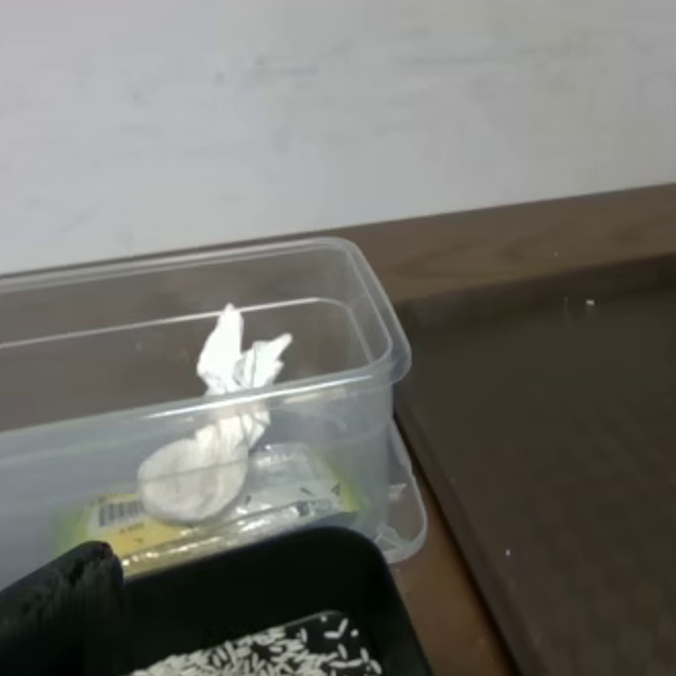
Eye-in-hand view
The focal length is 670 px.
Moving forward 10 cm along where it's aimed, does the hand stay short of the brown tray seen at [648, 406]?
yes
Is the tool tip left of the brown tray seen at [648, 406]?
yes
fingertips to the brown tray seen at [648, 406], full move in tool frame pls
right by 14.0 cm / down by 12.7 cm / forward by 25.0 cm
